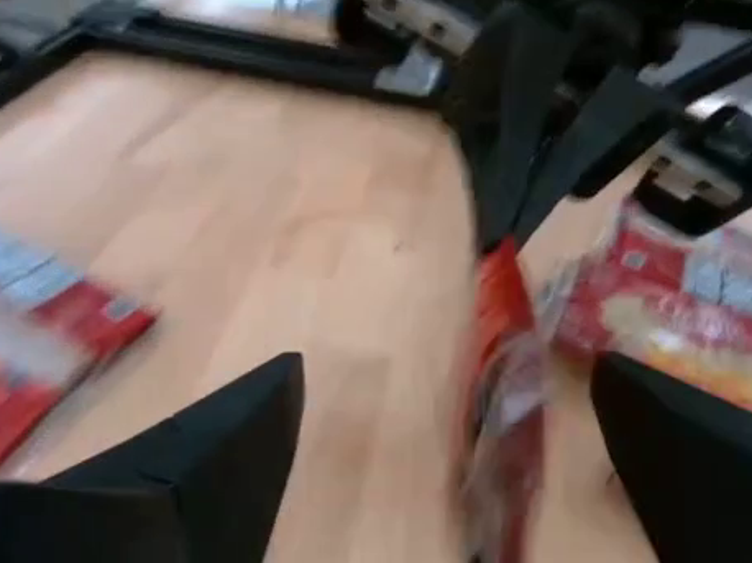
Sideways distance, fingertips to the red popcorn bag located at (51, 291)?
left: 7.7 inches
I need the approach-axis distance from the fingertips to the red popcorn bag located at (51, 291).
6.5 inches
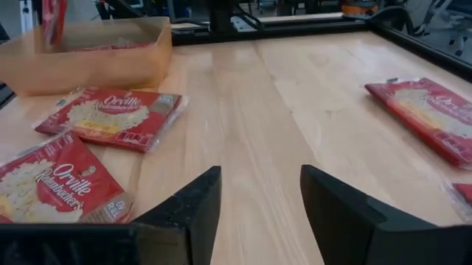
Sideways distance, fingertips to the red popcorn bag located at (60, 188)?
left: 6.8 inches
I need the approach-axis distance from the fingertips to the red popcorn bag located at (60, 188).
3.5 inches
